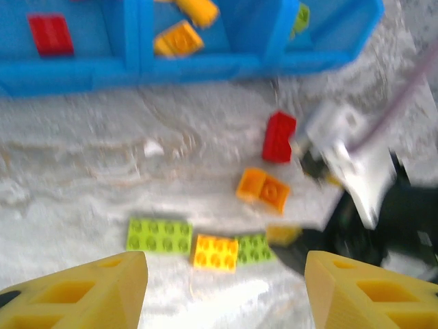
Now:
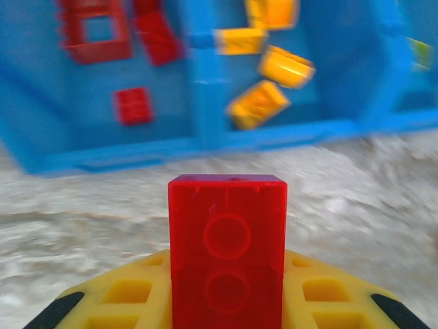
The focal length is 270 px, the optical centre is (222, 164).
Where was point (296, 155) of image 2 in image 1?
[218, 91]
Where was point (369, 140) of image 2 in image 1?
[276, 82]
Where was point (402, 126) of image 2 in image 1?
[297, 63]
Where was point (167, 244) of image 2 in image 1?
[107, 171]
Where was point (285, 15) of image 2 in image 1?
out of view
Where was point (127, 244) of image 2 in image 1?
[62, 172]
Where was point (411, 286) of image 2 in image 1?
[310, 192]
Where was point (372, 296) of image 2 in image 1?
on the gripper
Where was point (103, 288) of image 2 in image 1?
on the gripper
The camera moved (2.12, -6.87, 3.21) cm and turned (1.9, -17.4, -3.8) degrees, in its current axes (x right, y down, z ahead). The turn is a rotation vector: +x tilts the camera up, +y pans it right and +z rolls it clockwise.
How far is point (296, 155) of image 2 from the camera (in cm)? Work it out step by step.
In image 1: (218, 91)
Lens distortion: small
Without the rotation = (218, 91) rotated by (-1.9, 17.4, 3.8) degrees = (307, 100)
Shift in y = 100 - 155 = -55 px
Pixels from centre = 100 - 164 = -64 px
Depth = (focal length * move down - pixels from centre * move ahead) / shift = (270 * (-6.87) - (-64) * 3.21) / (-55) = (-1854.9 - (-205.44)) / (-55) = -1649.46 / (-55) = 30.0 cm
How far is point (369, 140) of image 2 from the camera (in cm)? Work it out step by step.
In image 1: (276, 82)
Lens distortion: small
Without the rotation = (276, 82) rotated by (-1.9, 17.4, 3.8) degrees = (375, 90)
Shift in y = 90 - 140 = -50 px
Pixels from centre = 90 - 164 = -74 px
Depth = (focal length * move down - pixels from centre * move ahead) / shift = (270 * (-6.87) - (-74) * 3.21) / (-50) = (-1854.9 - (-237.54)) / (-50) = -1617.36 / (-50) = 32.3 cm
